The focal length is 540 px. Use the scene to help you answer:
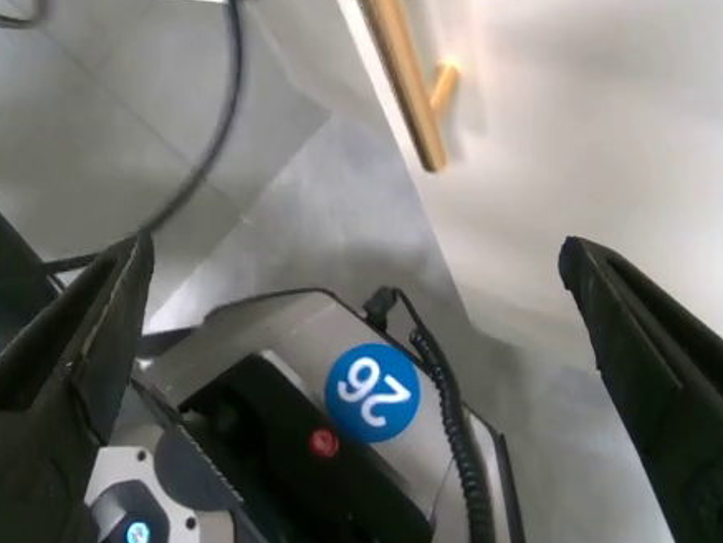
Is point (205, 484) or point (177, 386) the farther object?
point (177, 386)

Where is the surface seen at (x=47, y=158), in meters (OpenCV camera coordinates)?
(-0.389, -0.140, 0.636)

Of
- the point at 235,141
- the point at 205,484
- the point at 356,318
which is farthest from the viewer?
the point at 235,141

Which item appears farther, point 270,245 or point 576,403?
point 270,245

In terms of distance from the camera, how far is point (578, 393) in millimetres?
686

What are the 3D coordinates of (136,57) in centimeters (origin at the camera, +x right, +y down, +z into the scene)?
(-27.1, -25.9, 62.7)

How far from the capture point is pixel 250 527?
1.209 feet

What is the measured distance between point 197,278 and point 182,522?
0.644 m

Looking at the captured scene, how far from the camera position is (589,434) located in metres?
0.665

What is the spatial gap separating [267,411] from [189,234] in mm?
400

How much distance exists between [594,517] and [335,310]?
0.377 metres

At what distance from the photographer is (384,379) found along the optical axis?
1.892 feet

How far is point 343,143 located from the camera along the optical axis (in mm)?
907

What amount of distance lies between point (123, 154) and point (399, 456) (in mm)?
520

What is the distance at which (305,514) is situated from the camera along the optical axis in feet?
1.830

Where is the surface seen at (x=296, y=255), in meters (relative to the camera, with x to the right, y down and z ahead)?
(-0.107, -0.026, 0.884)

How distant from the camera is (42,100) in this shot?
1.922ft

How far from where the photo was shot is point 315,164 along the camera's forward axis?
0.916m

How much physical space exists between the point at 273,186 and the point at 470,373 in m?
0.455

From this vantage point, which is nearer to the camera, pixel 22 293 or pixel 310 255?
pixel 22 293

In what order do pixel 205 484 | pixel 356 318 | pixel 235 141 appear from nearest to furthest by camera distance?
pixel 205 484, pixel 356 318, pixel 235 141

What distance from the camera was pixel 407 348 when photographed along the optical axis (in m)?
0.605

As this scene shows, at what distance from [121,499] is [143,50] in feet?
1.672
